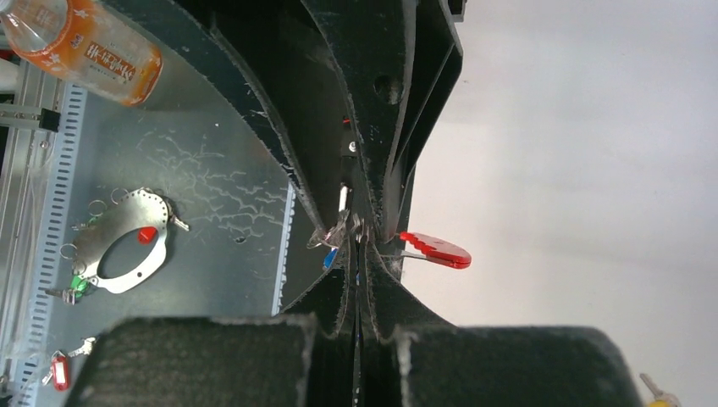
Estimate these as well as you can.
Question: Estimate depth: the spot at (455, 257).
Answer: 18.3 cm

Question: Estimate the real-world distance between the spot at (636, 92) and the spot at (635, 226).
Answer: 16.6 cm

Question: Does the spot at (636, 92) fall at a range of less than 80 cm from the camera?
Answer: yep

